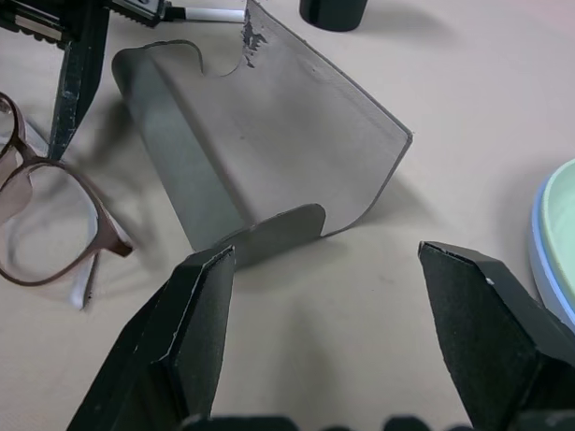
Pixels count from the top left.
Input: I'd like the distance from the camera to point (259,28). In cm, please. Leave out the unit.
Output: 21.0
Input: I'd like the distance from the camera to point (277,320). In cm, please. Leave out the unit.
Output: 14.3
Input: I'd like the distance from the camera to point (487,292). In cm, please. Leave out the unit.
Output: 7.2
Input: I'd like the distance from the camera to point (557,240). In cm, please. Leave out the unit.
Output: 18.1
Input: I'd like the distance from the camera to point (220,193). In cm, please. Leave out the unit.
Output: 14.5
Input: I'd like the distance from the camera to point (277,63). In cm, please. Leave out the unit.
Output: 20.8
